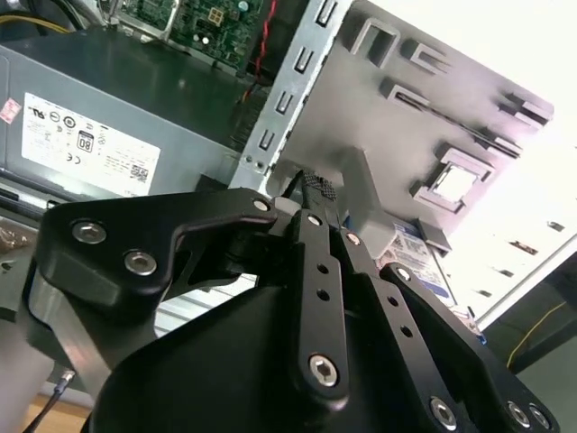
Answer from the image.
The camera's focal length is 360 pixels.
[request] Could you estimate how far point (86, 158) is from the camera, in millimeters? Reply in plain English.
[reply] Seen from the camera, point (86, 158) lies at a depth of 214 mm.
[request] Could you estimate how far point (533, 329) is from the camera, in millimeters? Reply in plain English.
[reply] Seen from the camera, point (533, 329) lies at a depth of 1653 mm.
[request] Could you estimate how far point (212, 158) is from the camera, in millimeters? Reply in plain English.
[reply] Seen from the camera, point (212, 158) lies at a depth of 211 mm.
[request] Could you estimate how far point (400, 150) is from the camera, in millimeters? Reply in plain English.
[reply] Seen from the camera, point (400, 150) lies at a depth of 360 mm.
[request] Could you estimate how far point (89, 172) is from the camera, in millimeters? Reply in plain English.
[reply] Seen from the camera, point (89, 172) lies at a depth of 219 mm.
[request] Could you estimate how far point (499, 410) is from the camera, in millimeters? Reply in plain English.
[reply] Seen from the camera, point (499, 410) lies at a depth of 80 mm.
